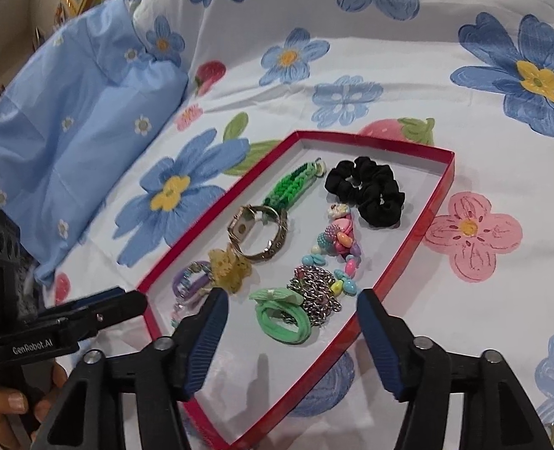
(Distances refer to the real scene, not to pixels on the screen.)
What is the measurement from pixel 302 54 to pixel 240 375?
1.477ft

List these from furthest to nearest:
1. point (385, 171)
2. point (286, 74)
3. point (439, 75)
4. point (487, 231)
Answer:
point (286, 74)
point (439, 75)
point (385, 171)
point (487, 231)

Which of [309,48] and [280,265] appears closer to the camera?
[280,265]

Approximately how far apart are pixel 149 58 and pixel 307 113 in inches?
21.79

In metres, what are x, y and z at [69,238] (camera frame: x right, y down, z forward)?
(-0.456, 0.028, 0.434)

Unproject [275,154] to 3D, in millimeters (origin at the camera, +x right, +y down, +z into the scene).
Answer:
(-2, -85, 308)

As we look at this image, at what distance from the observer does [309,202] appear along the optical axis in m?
0.249

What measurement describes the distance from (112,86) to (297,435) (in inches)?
32.26

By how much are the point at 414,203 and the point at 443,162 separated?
1.87 inches

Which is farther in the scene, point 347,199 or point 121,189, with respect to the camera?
point 121,189

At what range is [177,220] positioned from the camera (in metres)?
0.325

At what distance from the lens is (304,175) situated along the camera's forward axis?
26.3 cm

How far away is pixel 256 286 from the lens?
213 millimetres

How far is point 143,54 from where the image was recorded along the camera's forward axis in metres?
0.559

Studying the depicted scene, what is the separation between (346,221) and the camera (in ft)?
0.644

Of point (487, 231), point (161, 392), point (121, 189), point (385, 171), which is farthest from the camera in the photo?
point (121, 189)

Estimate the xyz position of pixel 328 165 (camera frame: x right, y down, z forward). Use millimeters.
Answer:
(55, -64, 270)

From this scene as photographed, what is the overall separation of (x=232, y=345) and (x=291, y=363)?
5.3 cm

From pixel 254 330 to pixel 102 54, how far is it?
0.816 meters

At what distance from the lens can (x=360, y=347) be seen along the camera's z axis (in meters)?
0.142

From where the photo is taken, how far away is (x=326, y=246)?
0.197 m

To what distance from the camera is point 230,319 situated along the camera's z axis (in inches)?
7.94

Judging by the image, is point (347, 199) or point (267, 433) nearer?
point (267, 433)
